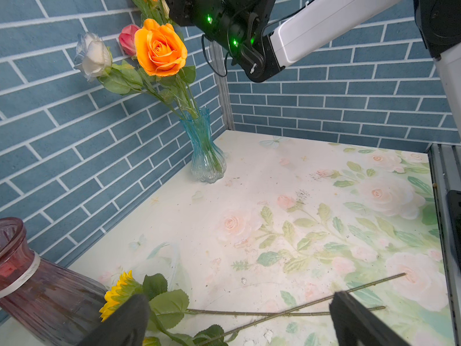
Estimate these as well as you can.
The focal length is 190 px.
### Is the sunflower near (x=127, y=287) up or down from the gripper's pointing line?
down

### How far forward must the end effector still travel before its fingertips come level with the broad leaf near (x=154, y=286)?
approx. 18.3 cm

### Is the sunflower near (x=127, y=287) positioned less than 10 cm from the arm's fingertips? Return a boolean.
false

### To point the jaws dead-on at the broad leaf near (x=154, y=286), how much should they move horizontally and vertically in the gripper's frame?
left: 15.9 cm and down: 23.4 cm

